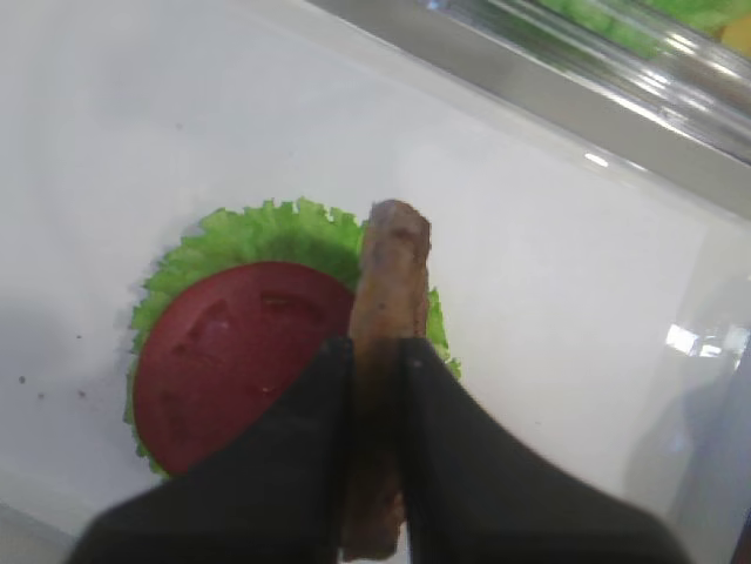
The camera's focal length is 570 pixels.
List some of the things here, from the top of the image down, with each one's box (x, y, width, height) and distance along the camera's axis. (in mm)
- clear food container: [0, 0, 751, 564]; 241 mm
- green lettuce leaf: [124, 199, 336, 278]; 207 mm
- red tomato slice: [133, 262, 220, 213]; 192 mm

